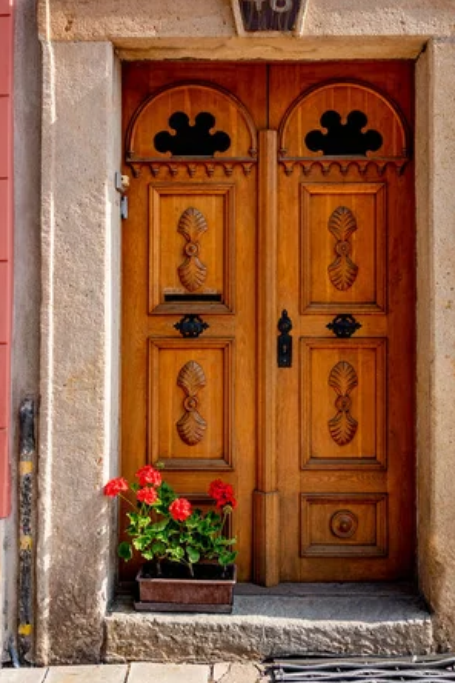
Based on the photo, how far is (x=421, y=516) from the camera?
3.63 meters

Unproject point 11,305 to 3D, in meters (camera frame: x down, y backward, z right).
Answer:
(-0.17, -3.50, -1.02)

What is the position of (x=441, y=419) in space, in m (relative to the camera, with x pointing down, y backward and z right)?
(0.36, -3.41, 1.01)

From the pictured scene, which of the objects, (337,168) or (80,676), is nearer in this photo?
(80,676)

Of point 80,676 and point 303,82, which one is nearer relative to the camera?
point 80,676

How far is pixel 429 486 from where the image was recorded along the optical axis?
3.49 metres

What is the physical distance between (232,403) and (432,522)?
1.16m

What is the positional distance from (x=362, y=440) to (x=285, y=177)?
1430mm

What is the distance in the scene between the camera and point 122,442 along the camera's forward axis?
12.6ft

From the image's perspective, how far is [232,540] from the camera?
353cm

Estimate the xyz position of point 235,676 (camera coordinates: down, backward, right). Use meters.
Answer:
(1.50, -3.21, 0.04)

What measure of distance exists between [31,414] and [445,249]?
2.10 meters

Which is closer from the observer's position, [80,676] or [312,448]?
[80,676]

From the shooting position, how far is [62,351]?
3489mm

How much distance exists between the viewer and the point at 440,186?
3476 mm

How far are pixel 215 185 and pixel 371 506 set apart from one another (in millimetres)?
1868

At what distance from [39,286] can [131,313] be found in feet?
1.78

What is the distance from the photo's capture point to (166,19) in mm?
3544

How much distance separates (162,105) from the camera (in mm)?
3912

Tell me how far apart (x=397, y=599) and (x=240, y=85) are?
2.74m

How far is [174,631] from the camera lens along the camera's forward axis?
3.35 metres
